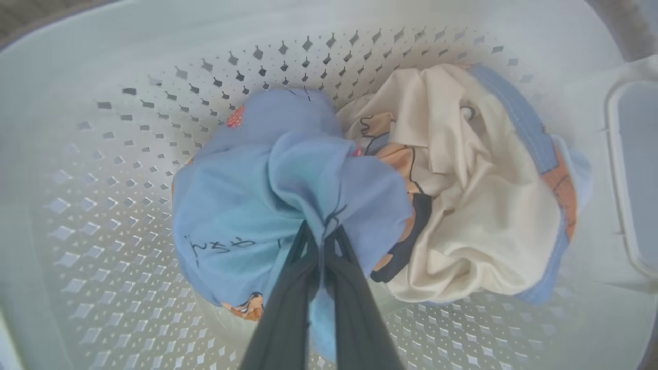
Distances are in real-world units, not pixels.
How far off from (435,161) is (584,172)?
0.246 ft

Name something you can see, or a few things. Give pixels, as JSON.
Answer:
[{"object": "basket", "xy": [129, 129]}, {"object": "light blue garment", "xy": [247, 205]}]

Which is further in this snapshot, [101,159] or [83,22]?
[101,159]

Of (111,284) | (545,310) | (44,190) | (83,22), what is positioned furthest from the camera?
(545,310)

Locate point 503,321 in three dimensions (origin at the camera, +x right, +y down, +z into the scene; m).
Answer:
(0.124, 0.101, 0.175)

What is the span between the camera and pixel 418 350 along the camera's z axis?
19.5 centimetres

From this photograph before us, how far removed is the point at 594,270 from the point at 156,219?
0.263 metres

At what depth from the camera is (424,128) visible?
14.2cm

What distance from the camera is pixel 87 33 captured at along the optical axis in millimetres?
78

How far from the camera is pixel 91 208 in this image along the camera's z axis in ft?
0.394

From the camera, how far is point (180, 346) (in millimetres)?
164

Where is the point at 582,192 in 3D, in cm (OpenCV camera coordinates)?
(13.1, 0.7, 12.5)

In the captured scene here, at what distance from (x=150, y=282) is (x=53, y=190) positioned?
8.0 centimetres

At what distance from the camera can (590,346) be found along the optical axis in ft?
0.426

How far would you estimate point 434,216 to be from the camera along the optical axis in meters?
0.137

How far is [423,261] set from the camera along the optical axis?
0.141m

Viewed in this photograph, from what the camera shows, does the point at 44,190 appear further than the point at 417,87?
No

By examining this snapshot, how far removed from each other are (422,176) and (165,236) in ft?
0.565
